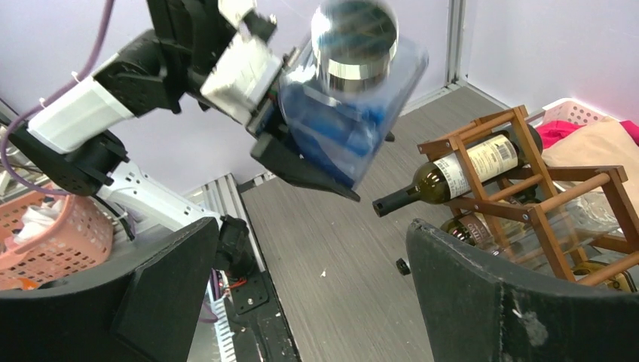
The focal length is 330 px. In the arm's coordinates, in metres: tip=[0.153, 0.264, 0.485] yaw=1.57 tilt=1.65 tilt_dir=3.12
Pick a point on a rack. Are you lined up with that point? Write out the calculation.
Rack: at (606, 177)
Where the gripper would land, going straight down: below the picture
Gap right in the picture ≈ 0.316 m
Gap up in the picture ≈ 0.189 m
Picture right, in the arm's axes = (cos(yaw), sin(yaw)) = (cos(1.57), sin(1.57)) = (0.001, 1.000)
Picture up, in the arm's axes = (-sin(yaw), cos(yaw)) = (-1.000, 0.001)
Move = gap right × picture right + gap up × picture up = 0.316 × (0.001, 1.000) + 0.189 × (-1.000, 0.001) = (-0.189, 0.316) m
Target = tip + move = (0.153, 0.264) + (-0.189, 0.316) = (-0.036, 0.580) m
Distance to move = √((-0.189)² + 0.316²) = 0.368 m
Lined up (within 0.02 m)? 0.368 ≥ 0.02, so no
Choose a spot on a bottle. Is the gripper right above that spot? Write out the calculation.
Bottle: at (440, 182)
Where the gripper would land, going straight down: below the picture
Gap right in the picture ≈ 0.145 m
Gap up in the picture ≈ 0.276 m
Picture right, in the arm's axes = (cos(yaw), sin(yaw)) = (cos(1.57), sin(1.57)) = (0.001, 1.000)
Picture up, in the arm's axes = (-sin(yaw), cos(yaw)) = (-1.000, 0.001)
Move = gap right × picture right + gap up × picture up = 0.145 × (0.001, 1.000) + 0.276 × (-1.000, 0.001) = (-0.276, 0.145) m
Target = tip + move = (0.153, 0.264) + (-0.276, 0.145) = (-0.123, 0.409) m
Distance to move = √((-0.276)² + 0.145²) = 0.312 m
Lined up (within 0.02 m)? 0.312 ≥ 0.02, so no
